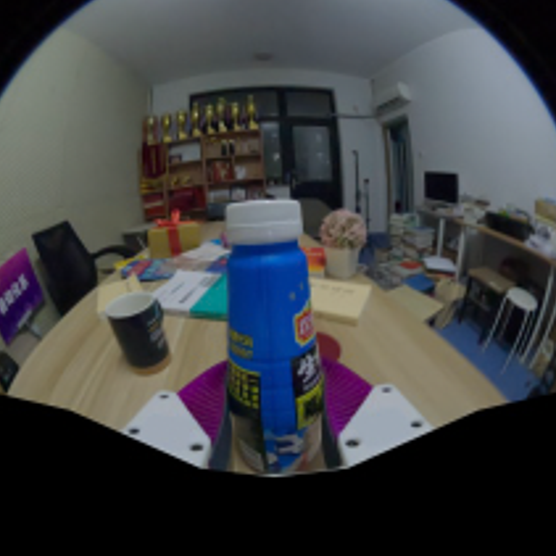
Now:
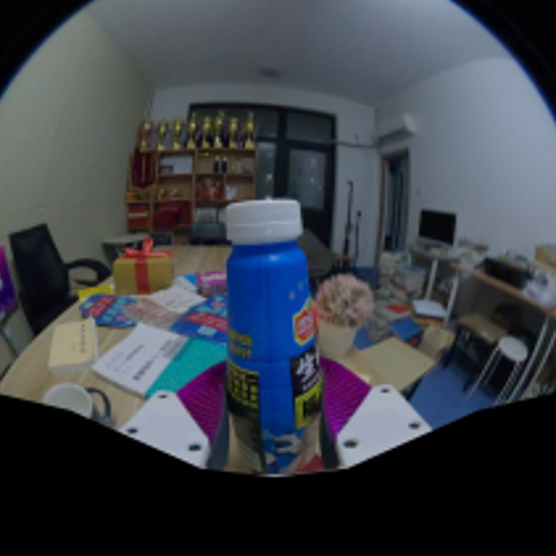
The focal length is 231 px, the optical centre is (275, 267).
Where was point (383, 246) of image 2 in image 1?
[393, 210]
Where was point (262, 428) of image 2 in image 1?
on the gripper
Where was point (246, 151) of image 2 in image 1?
[250, 132]
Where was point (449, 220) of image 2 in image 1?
[451, 179]
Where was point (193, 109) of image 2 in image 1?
[193, 99]
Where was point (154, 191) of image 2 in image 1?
[166, 179]
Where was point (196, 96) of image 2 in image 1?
[194, 86]
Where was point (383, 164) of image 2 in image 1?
[384, 132]
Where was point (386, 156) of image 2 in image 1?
[386, 124]
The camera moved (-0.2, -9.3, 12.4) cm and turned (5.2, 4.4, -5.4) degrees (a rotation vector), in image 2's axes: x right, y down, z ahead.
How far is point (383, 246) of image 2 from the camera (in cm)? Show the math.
Match in image 1: (393, 210)
Lens distortion: too large to triangulate
Estimated depth ≈ 352.2 cm
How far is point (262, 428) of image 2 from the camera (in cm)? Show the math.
Match in image 1: it moves with the camera, so can't triangulate
Estimated depth ≈ 9.3 cm
